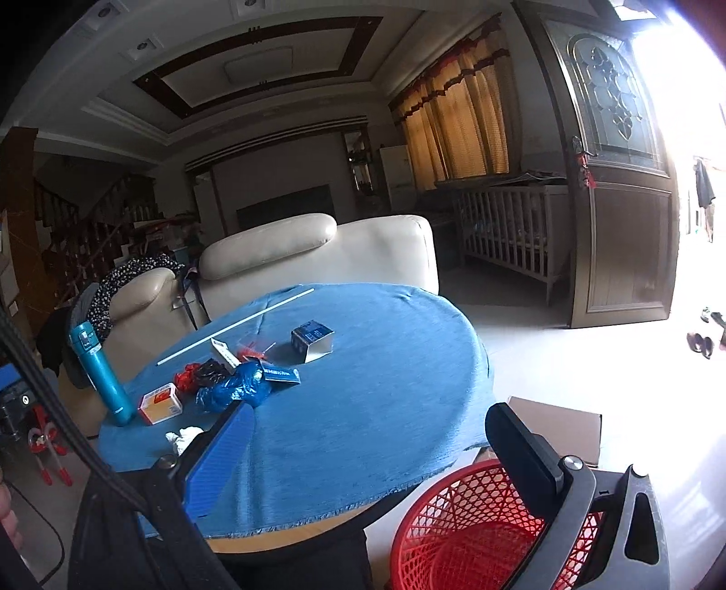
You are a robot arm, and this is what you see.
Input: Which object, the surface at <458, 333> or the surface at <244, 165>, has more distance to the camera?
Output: The surface at <244, 165>.
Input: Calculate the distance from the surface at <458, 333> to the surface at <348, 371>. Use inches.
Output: About 8.1 inches.
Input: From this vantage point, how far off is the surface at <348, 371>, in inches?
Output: About 17.9 inches.
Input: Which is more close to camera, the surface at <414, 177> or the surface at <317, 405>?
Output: The surface at <317, 405>.
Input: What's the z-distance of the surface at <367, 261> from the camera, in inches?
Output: About 38.4 inches.
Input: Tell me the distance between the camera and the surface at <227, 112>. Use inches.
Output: About 114.5 inches.
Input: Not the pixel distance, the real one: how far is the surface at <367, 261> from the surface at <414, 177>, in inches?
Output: About 159.7 inches.
